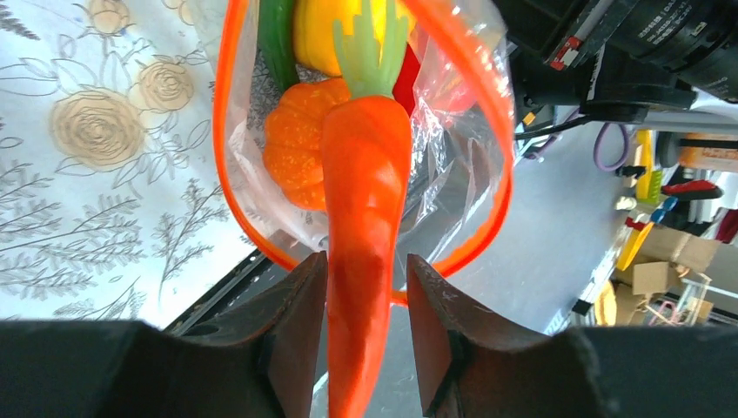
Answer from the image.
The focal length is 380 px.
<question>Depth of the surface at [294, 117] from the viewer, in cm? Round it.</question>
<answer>21</answer>
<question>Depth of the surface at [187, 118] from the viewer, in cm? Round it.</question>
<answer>22</answer>
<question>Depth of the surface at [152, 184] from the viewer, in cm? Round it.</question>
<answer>21</answer>
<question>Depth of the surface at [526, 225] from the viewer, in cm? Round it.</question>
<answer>50</answer>
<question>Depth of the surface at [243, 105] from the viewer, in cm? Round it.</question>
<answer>23</answer>
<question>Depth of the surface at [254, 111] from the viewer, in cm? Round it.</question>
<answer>24</answer>
